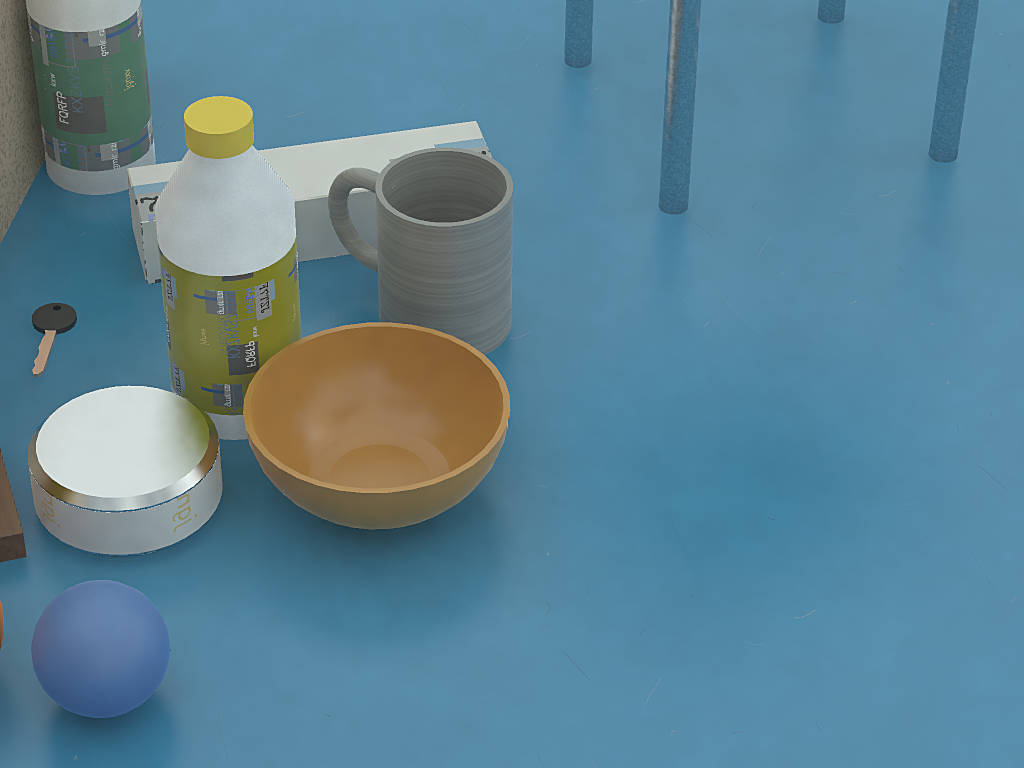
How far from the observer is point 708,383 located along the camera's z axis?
49.71 inches

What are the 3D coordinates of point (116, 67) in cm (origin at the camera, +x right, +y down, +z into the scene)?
(-20.1, -16.1, 133.6)

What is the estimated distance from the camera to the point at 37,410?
1242 millimetres

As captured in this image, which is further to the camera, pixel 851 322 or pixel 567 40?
pixel 567 40

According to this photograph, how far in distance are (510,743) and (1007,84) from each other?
22.58 inches

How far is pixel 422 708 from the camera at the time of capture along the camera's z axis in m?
1.095

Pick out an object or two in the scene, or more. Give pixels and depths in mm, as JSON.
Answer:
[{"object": "bowl", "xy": [377, 422], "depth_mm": 1226}, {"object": "bottle", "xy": [225, 262], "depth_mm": 1162}]

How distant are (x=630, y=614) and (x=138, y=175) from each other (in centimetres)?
36.6

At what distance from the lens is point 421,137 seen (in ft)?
4.441

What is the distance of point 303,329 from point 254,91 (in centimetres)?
21.7

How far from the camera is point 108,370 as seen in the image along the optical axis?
4.153 feet

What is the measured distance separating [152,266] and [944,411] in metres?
0.397

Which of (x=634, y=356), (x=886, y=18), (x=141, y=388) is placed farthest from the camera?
(x=886, y=18)

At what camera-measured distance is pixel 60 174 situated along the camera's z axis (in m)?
1.378

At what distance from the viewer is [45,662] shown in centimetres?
106.0

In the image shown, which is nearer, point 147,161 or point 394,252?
point 394,252

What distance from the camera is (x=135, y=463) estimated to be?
1.160m

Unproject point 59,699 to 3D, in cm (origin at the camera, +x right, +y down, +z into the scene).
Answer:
(-18.4, 12.8, 106.6)
